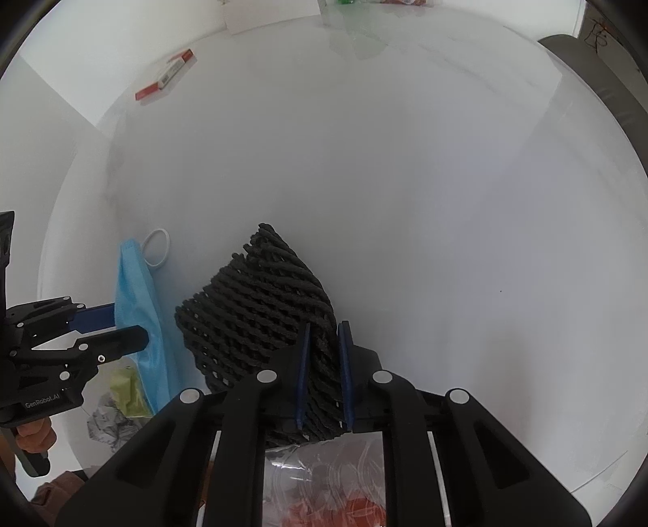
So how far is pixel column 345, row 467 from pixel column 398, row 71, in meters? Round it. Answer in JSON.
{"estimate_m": 0.35}
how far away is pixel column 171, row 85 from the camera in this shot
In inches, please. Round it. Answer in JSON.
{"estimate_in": 12}
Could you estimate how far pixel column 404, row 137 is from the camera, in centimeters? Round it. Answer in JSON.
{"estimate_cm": 17}
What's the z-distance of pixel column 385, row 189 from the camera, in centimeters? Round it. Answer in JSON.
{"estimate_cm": 17}
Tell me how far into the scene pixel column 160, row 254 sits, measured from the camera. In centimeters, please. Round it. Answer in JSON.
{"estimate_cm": 19}
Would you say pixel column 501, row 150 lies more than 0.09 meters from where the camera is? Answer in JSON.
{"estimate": true}
